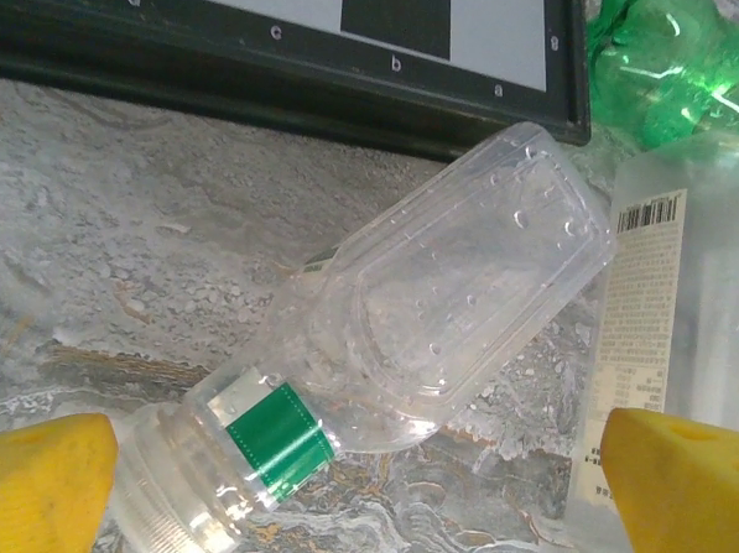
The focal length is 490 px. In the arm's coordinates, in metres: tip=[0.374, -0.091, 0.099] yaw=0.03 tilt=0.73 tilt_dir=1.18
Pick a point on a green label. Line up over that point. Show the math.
Green label: pixel (277, 436)
Going straight down, the gripper lands at: (311, 420)
Error right in the picture ≈ -0.009 m
Error up in the picture ≈ -0.004 m
Picture right, in the arm's axes = (cos(yaw), sin(yaw)) = (cos(0.03), sin(0.03)) = (1.000, 0.030)
Picture up, in the arm's axes = (-sin(yaw), cos(yaw)) = (-0.030, 1.000)
Move = error right × picture right + error up × picture up = -0.009 × (1.000, 0.030) + (-0.004) × (-0.030, 1.000) = (-0.009, -0.004) m
New position = tip + move = (0.374, -0.091) + (-0.009, -0.004) = (0.365, -0.095) m
Distance to move = √((-0.009)² + (-0.004)²) = 0.010 m
Already lined up (within 0.02 m)? 0.010 < 0.02, so yes
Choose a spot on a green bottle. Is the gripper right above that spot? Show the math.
Green bottle: pixel (662, 48)
Going straight down, the gripper lands at: (311, 420)
Error right in the picture ≈ 0.139 m
Error up in the picture ≈ 0.136 m
Picture right, in the arm's axes = (cos(yaw), sin(yaw)) = (cos(0.03), sin(0.03)) = (1.000, 0.030)
Picture up, in the arm's axes = (-sin(yaw), cos(yaw)) = (-0.030, 1.000)
Move = error right × picture right + error up × picture up = 0.139 × (1.000, 0.030) + 0.136 × (-0.030, 1.000) = (0.135, 0.140) m
New position = tip + move = (0.374, -0.091) + (0.135, 0.140) = (0.509, 0.049) m
Distance to move = √(0.135² + 0.140²) = 0.194 m
Lined up (within 0.02 m)? 0.194 ≥ 0.02, so no
